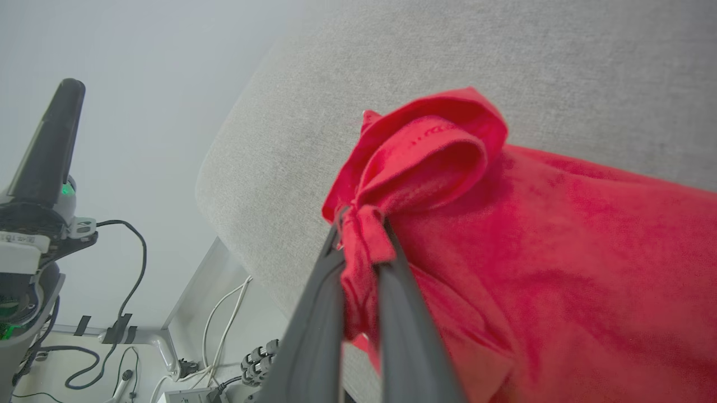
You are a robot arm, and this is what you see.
| farther item, point [552, 62] vs point [480, 204] | point [552, 62] |
| direct distance point [423, 76]–point [623, 15] | 14.0 cm |
| sensor-to-point [533, 107] distance | 17.9 cm |
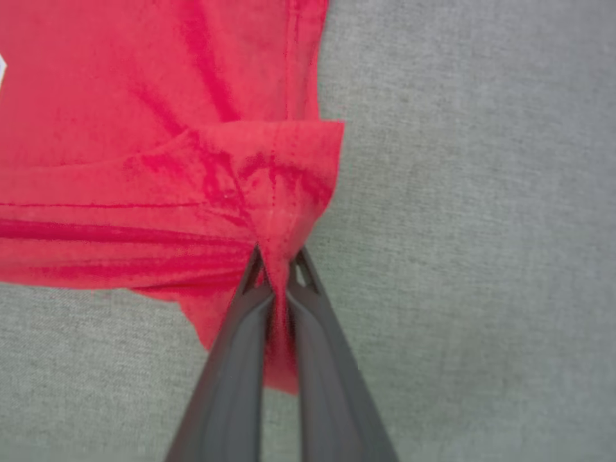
| direct distance point [53, 306]–point [203, 214] | 7.6 cm |
| sensor-to-point [504, 226] distance | 14.8 cm |
